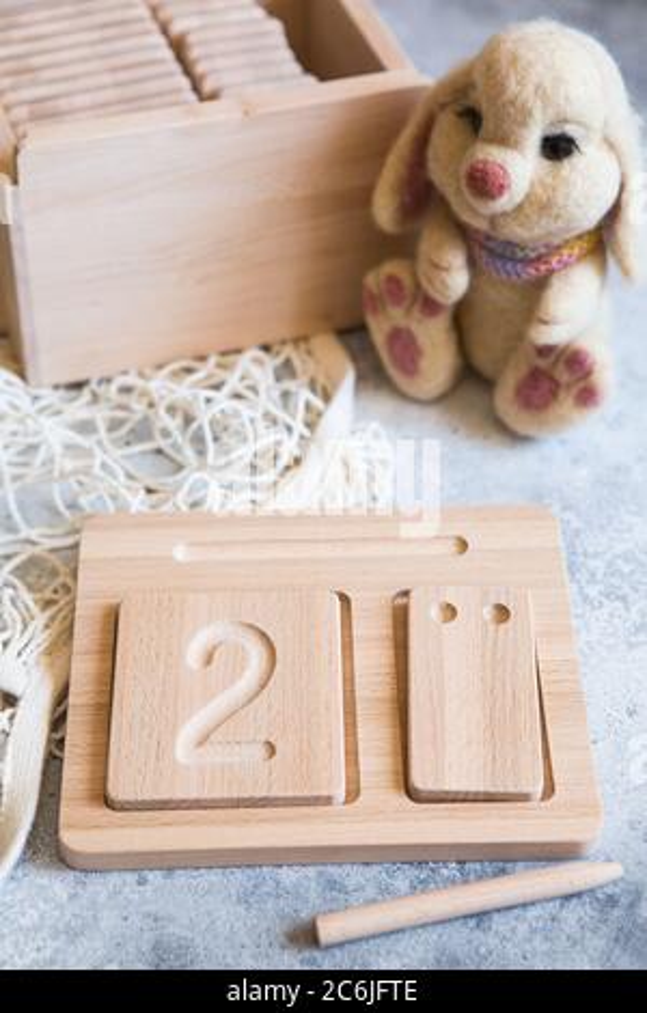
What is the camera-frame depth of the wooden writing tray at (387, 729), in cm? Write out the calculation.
Edge pixels: (67, 698), (581, 688)
Physical size across the line of sight ~ 30.7 cm
Apparent size = sqrt((581 - 67)**2 + (698 - 688)**2) = 514 px
Focal length ~ 1630 px
Distance = focal length * physical size / apparent size = 1630 * 30.7 / 514 = 97.4 cm
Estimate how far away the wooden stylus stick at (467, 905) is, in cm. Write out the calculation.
Edge pixels: (314, 932), (620, 868)
Physical size across the line of sight ~ 17.6 cm
Apparent size = sqrt((620 - 314)**2 + (932 - 868)**2) = 313 px
Distance = focal length * physical size / apparent size = 1630 * 17.6 / 313 = 91.7 cm
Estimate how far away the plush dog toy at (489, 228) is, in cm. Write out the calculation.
Edge pixels: (520, 23), (520, 437)
Physical size across the line of sight ~ 28.4 cm
Apparent size = 437 - 23 = 414 px
Distance = focal length * physical size / apparent size = 1630 * 28.4 / 414 = 111.8 cm
